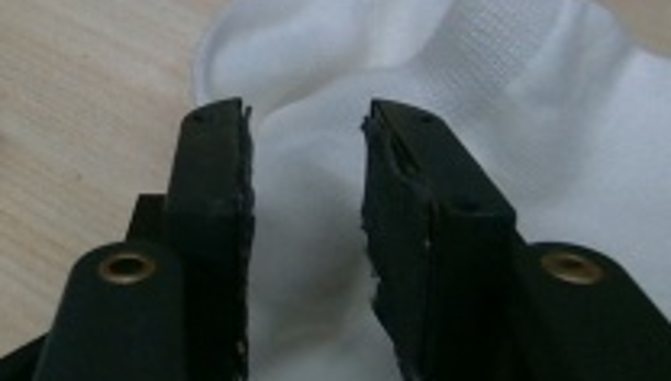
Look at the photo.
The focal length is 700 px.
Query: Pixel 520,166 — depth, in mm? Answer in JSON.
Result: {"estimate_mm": 127}
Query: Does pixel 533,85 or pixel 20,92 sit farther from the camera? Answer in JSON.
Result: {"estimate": "pixel 20,92"}
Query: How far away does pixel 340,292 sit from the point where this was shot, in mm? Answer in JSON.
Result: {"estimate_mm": 95}
